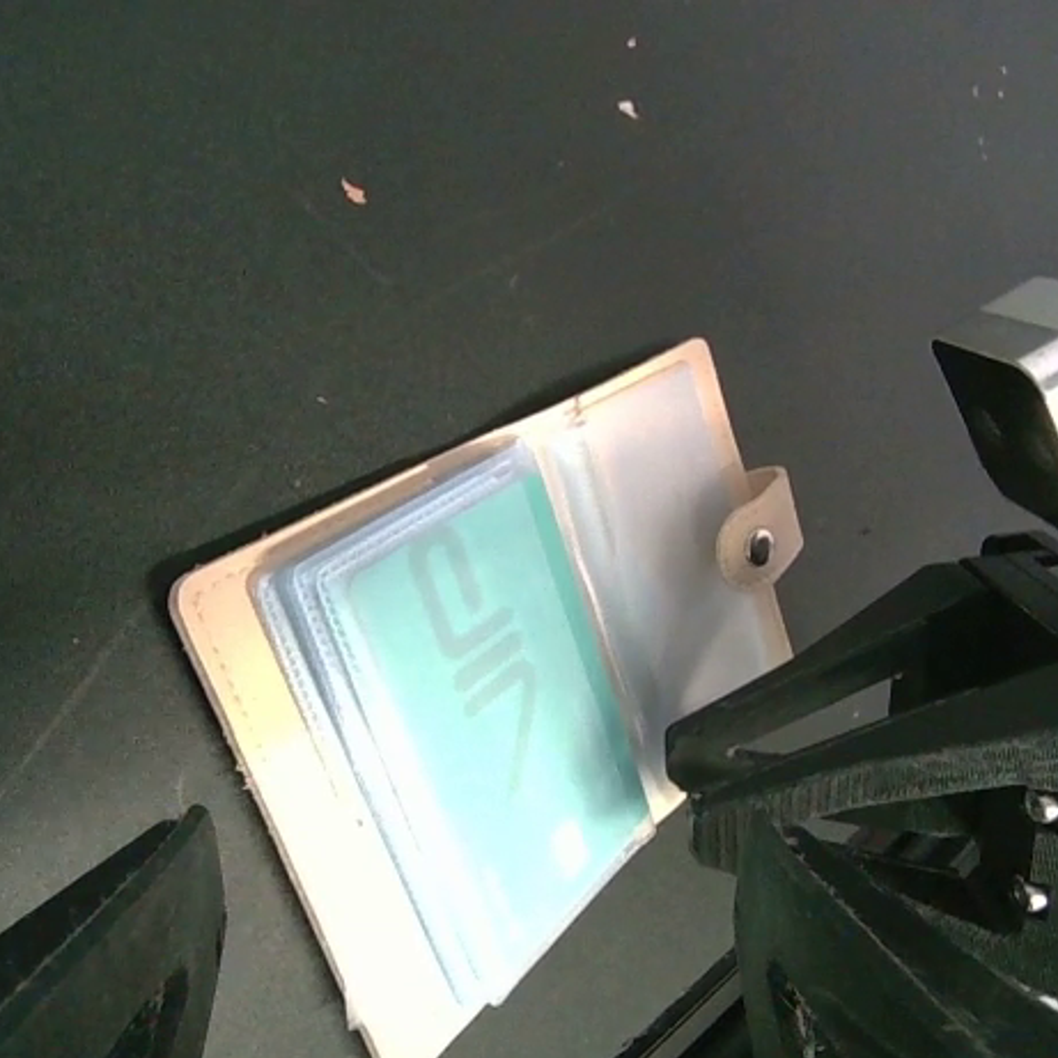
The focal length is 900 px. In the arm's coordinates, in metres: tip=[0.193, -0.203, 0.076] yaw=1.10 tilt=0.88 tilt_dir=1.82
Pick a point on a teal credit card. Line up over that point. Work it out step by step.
Teal credit card: at (464, 629)
Where the gripper would land: (201, 784)
Error right in the image ≈ 0.049 m
Error up in the image ≈ 0.026 m
Image right, in the arm's axes = (cos(yaw), sin(yaw)) = (cos(1.10), sin(1.10)) = (0.454, 0.891)
Image up, in the arm's axes = (-sin(yaw), cos(yaw)) = (-0.891, 0.454)
Move = error right × image right + error up × image up = 0.049 × (0.454, 0.891) + 0.026 × (-0.891, 0.454) = (-0.001, 0.055) m
New position = tip + move = (0.193, -0.203) + (-0.001, 0.055) = (0.192, -0.148) m
Distance to move = √((-0.001)² + 0.055²) = 0.055 m
Lined up before moving (within 0.02 m)? 0.055 ≥ 0.02, so no
